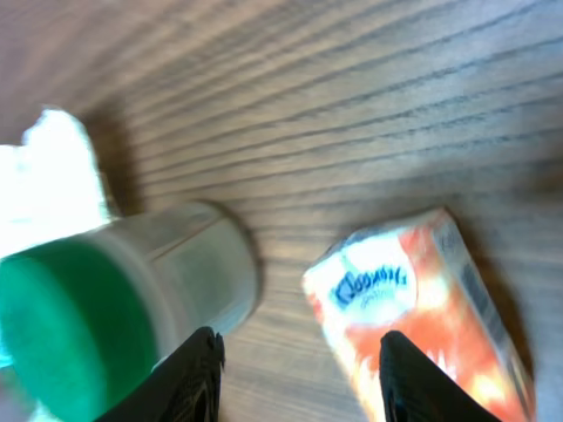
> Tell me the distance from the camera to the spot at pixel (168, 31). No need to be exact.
177 mm
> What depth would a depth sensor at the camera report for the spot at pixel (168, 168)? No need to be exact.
198 mm
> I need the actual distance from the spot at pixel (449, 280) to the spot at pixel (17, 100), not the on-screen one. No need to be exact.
286 mm
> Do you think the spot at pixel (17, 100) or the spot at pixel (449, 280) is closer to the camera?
the spot at pixel (449, 280)
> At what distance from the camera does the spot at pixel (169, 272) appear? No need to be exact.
140 mm
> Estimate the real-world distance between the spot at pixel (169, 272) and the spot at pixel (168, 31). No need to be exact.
111 mm
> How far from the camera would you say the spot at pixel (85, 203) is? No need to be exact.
199 mm
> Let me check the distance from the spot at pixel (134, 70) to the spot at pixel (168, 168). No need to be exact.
51 mm
